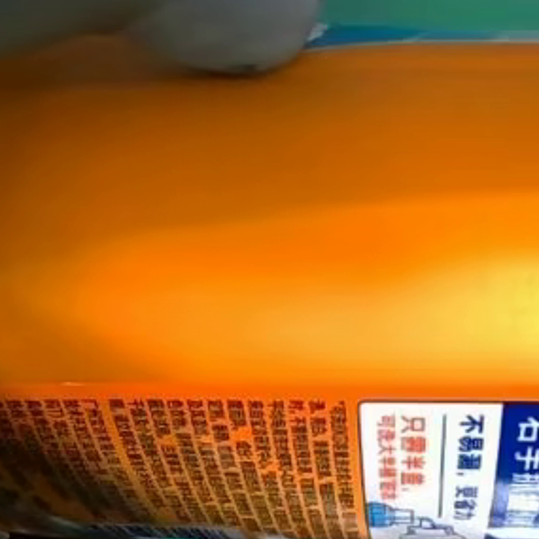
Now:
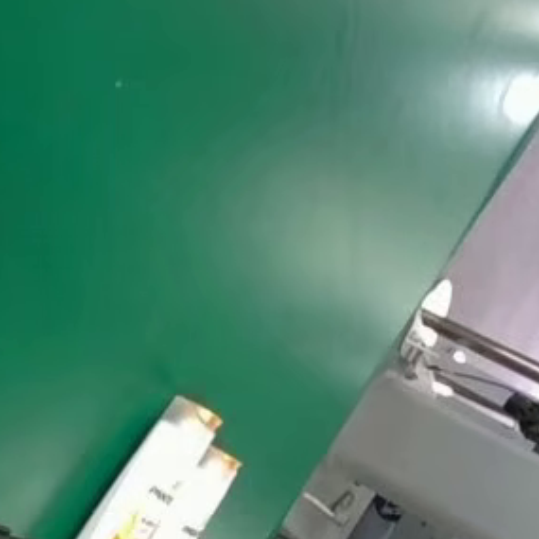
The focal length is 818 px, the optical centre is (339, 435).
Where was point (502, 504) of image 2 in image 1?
out of view
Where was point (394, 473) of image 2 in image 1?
out of view
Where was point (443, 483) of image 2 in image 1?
out of view
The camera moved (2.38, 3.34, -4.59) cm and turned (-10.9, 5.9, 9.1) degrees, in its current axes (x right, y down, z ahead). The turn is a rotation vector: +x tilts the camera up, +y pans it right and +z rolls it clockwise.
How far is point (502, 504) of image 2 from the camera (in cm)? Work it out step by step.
Match in image 1: out of view, so can't triangulate
Depth ≈ 121.3 cm
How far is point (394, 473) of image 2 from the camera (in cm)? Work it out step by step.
Match in image 1: out of view, so can't triangulate
Depth ≈ 127.6 cm
